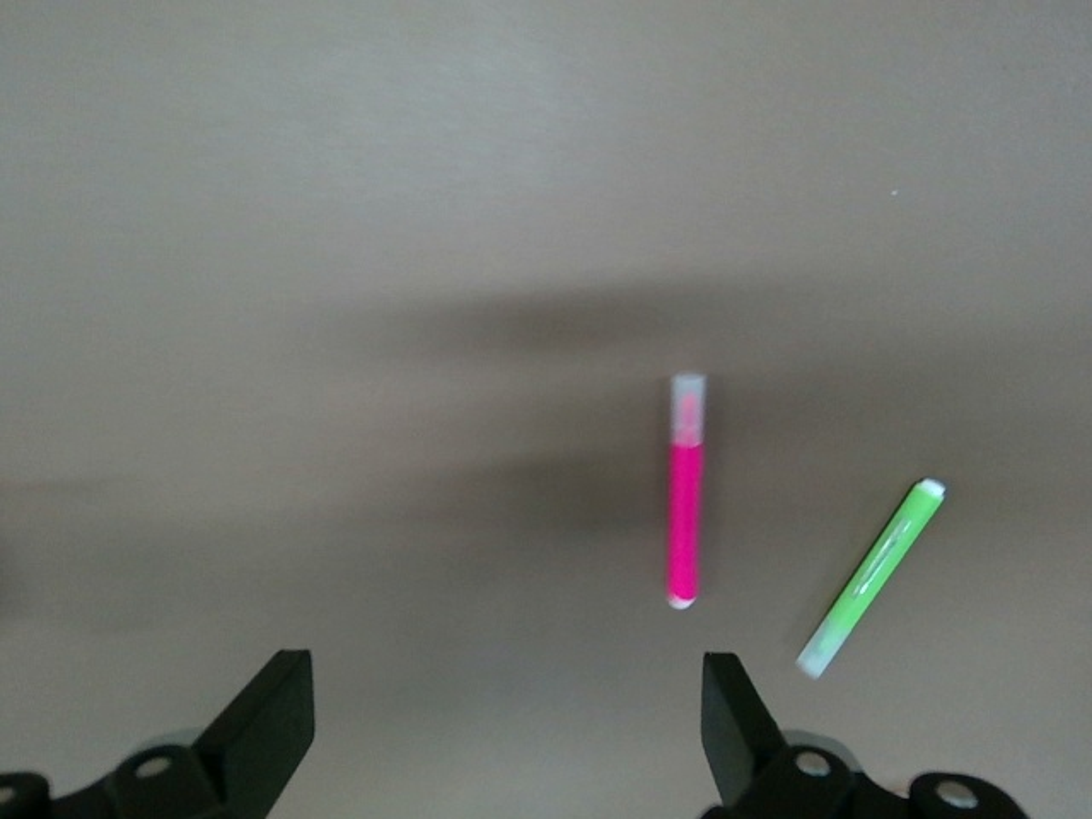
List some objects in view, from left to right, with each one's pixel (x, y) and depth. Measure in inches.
1. pink marker: [688, 389]; 13.0 in
2. green marker: [922, 502]; 13.7 in

